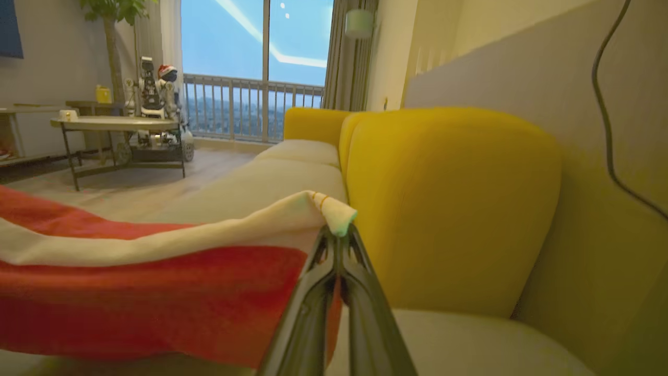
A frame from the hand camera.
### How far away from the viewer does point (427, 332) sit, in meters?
about 0.351 m

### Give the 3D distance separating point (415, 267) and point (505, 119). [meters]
about 0.297 m

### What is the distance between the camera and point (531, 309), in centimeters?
about 51.6 cm

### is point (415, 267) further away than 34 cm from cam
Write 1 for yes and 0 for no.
1

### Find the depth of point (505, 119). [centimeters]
about 42.5 cm

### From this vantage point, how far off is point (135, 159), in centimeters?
about 246.4 cm

